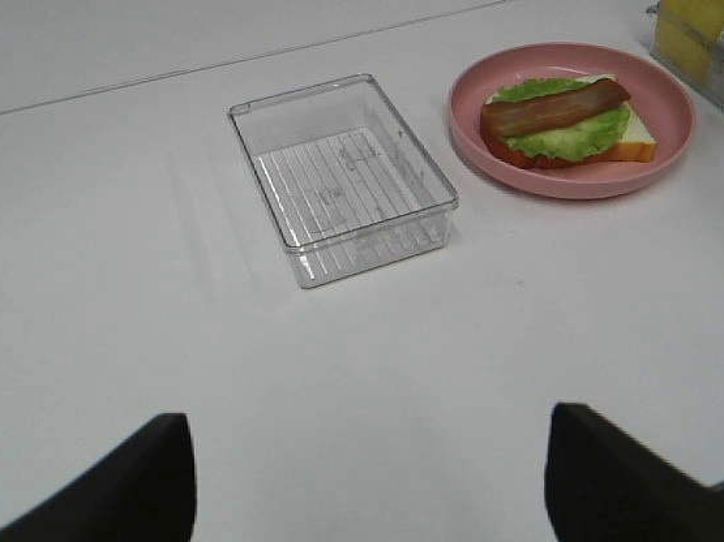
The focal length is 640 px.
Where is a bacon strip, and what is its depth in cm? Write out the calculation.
Position in the image: (540, 114)
Edges: (483, 124), (627, 93)
Apparent span = √((627 − 483)² + (124 − 93)²) = 147 px
Physical span ≈ 12.7 cm
Distance from the camera = focal length × physical span / apparent span = 640 × 12.7 / 147 = 55.3 cm
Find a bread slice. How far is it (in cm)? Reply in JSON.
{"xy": [635, 146], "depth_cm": 53.8}
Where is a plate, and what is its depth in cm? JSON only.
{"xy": [662, 103], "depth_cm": 57.9}
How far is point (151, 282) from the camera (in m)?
0.487
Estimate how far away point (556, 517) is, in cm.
11.6
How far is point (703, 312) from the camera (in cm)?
44.7
